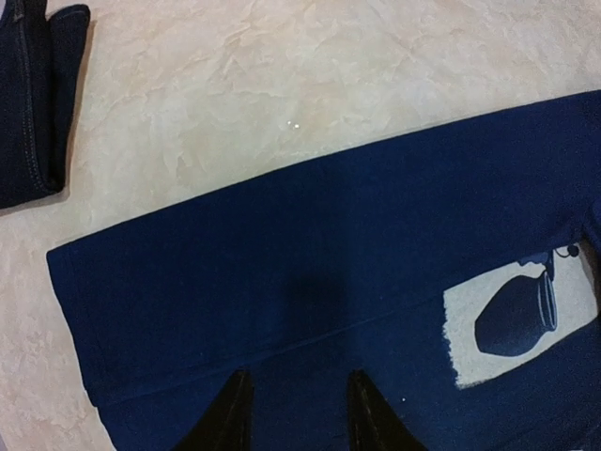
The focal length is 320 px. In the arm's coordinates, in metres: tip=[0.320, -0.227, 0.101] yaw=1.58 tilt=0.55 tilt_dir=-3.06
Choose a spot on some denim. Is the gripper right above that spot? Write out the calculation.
Denim: at (44, 38)
Going straight down, the gripper lands at: (305, 325)
Error right in the picture ≈ -0.230 m
Error up in the picture ≈ 0.224 m
Picture right, in the arm's axes = (cos(yaw), sin(yaw)) = (cos(1.58), sin(1.58)) = (-0.009, 1.000)
Picture up, in the arm's axes = (-sin(yaw), cos(yaw)) = (-1.000, -0.009)
Move = error right · picture right + error up · picture up = -0.230 · (-0.009, 1.000) + 0.224 · (-1.000, -0.009) = (-0.222, -0.232) m
New position = tip + move = (0.320, -0.227) + (-0.222, -0.232) = (0.098, -0.459) m
Length of the move = √((-0.222)² + (-0.232)²) = 0.321 m
Lined up (within 0.02 m)? 0.321 ≥ 0.02, so no
